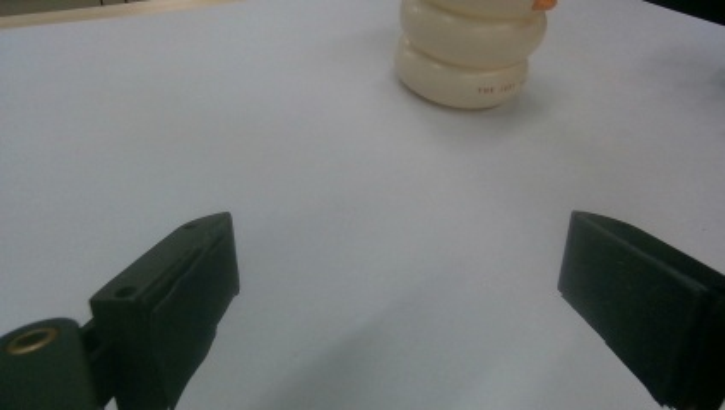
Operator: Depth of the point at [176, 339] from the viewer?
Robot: approximately 66 mm
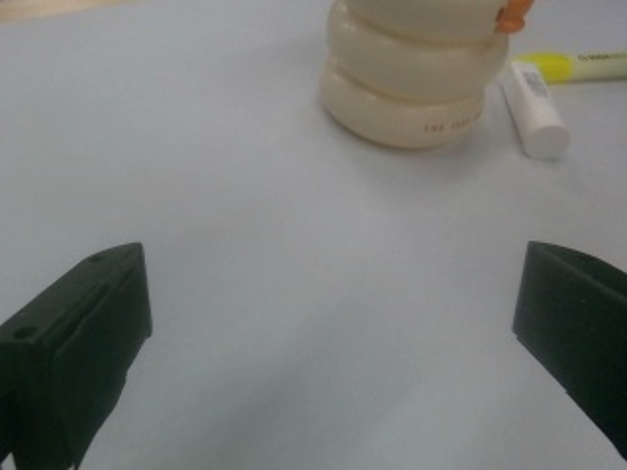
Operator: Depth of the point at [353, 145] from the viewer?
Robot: approximately 257 mm
